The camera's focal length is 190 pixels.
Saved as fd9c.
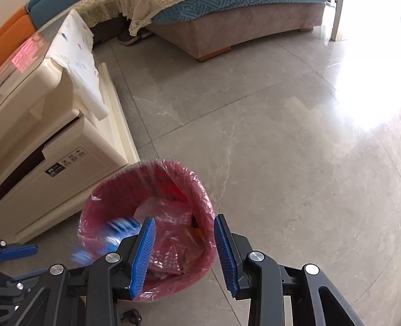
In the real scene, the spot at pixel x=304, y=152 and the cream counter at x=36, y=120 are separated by 70.5 centimeters, point to point.
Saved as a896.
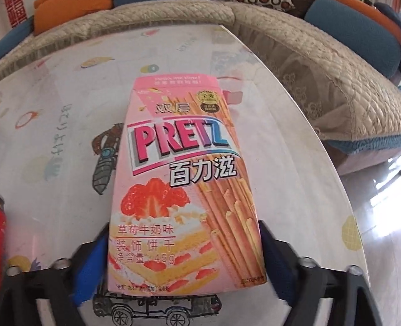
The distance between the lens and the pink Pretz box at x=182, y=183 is 10.8 centimeters.
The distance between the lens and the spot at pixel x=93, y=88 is 20.8 centimeters.
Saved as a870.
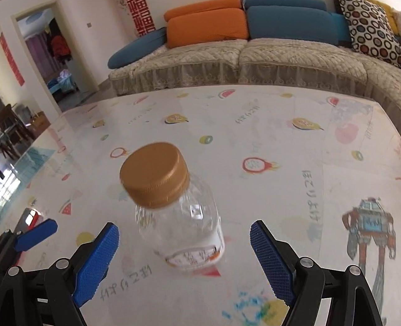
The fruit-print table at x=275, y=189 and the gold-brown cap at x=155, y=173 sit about 19.7 centimeters from each other.
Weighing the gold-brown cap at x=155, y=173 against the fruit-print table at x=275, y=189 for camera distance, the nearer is the gold-brown cap.
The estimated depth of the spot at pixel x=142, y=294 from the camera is 17.6 centimeters.
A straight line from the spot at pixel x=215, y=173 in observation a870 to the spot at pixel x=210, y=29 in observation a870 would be 153.0 centimeters long.
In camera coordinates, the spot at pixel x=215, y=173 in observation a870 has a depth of 29.2 centimeters.
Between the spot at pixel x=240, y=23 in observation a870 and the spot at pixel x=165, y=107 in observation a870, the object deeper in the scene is the spot at pixel x=240, y=23 in observation a870.
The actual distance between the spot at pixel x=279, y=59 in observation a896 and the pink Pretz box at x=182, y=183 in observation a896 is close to 63.7 centimeters.
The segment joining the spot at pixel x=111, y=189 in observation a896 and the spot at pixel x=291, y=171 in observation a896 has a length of 14.6 centimeters.
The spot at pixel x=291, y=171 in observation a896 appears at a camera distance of 14.9 centimeters.
